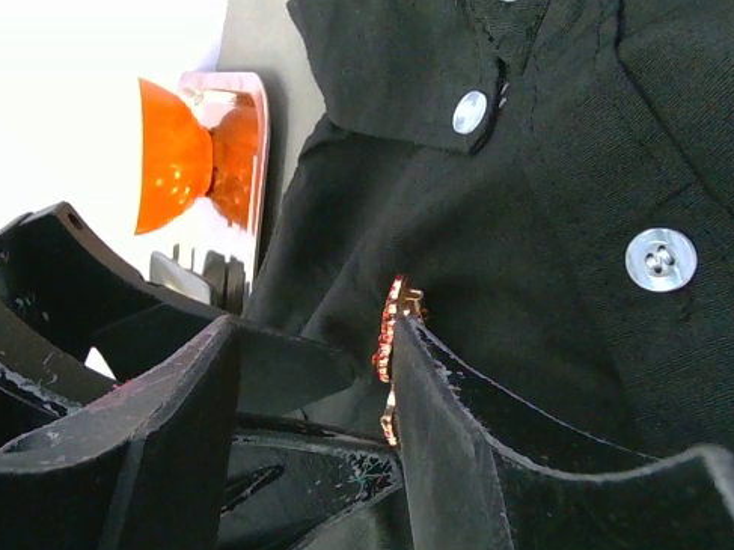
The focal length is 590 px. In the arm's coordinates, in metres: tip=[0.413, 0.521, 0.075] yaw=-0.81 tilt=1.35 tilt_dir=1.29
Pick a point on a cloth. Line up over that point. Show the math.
Cloth: at (647, 80)
Going straight down, the gripper lands at: (315, 324)
Offset right in the picture ≈ 0.072 m
Offset up in the picture ≈ 0.043 m
Picture right, in the arm's axes = (cos(yaw), sin(yaw)) = (cos(-0.81), sin(-0.81)) = (0.689, -0.724)
Picture up, in the arm's axes = (-sin(yaw), cos(yaw)) = (0.724, 0.689)
Move = offset right · picture right + offset up · picture up = 0.072 · (0.689, -0.724) + 0.043 · (0.724, 0.689) = (0.081, -0.023) m
Goal = tip + move = (0.413, 0.521) + (0.081, -0.023) = (0.494, 0.498) m
Length of the move = √(0.081² + (-0.023)²) = 0.084 m
Lined up before the move (within 0.02 m)? 0.084 ≥ 0.02, so no
